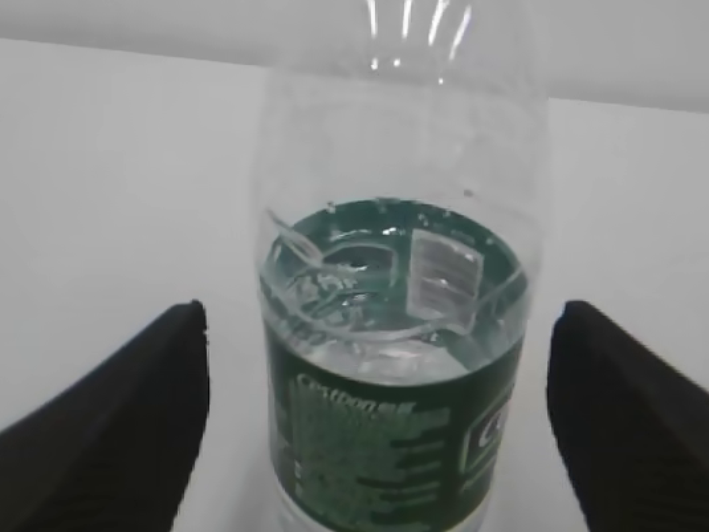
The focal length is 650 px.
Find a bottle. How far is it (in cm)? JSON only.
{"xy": [400, 161], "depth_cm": 33.4}
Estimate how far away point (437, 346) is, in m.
0.121
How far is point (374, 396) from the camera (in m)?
0.122
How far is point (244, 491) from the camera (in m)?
0.187
